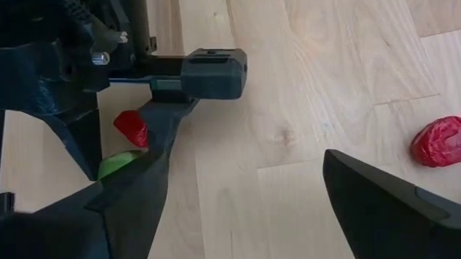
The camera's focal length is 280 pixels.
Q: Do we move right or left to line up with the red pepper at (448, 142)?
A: The lateral correction needed for the red pepper at (448, 142) is to the right.
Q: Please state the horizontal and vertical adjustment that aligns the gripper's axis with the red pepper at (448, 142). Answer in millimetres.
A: The in-plane displacement from the gripper axis to the red pepper at (448, 142) amounts to 129 millimetres right and 23 millimetres down.
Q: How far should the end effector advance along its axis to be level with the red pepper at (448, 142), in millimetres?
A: To be level with the red pepper at (448, 142), the gripper must still advance 58 millimetres.
